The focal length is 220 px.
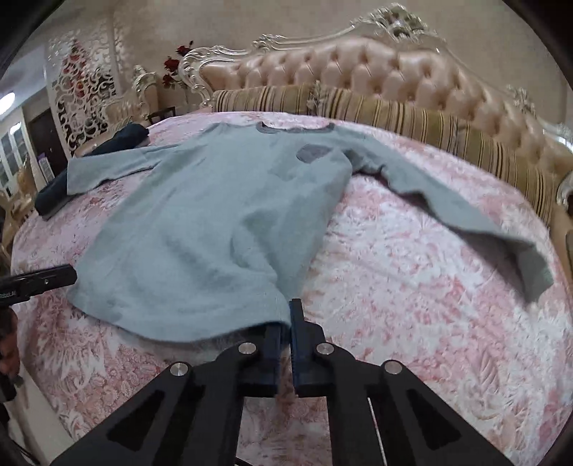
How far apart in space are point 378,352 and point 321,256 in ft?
0.30

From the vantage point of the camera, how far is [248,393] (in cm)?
6.7

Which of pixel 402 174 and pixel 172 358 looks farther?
pixel 402 174

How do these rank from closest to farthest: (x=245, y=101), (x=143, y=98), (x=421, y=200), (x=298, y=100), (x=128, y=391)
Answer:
1. (x=128, y=391)
2. (x=421, y=200)
3. (x=298, y=100)
4. (x=245, y=101)
5. (x=143, y=98)

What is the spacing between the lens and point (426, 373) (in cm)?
11.0

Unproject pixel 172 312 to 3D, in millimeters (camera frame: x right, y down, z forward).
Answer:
(-81, 47, 143)

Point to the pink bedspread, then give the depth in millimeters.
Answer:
(412,287), 158 millimeters

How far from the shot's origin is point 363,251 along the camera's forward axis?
0.617 feet

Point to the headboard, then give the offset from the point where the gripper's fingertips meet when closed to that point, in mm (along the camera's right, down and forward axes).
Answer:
[358,68], offset (310, -770, 512)

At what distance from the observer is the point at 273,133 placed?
1.284ft

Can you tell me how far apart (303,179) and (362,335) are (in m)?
0.18

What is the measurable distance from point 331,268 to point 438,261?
0.363 ft

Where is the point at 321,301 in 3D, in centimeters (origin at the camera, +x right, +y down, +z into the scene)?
(2.8, 3.9, 15.7)

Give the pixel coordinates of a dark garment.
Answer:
(54,194)

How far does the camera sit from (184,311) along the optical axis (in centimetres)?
14.1

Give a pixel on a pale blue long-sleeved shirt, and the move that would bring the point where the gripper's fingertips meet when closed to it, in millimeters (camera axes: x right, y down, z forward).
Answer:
(215, 222), offset (-67, -61, 80)

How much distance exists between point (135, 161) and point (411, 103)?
935 mm

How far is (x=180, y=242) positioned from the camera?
19.0 cm

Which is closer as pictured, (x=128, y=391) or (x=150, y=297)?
(x=128, y=391)

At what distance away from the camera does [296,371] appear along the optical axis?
0.07 metres

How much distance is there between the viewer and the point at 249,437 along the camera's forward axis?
9.3cm
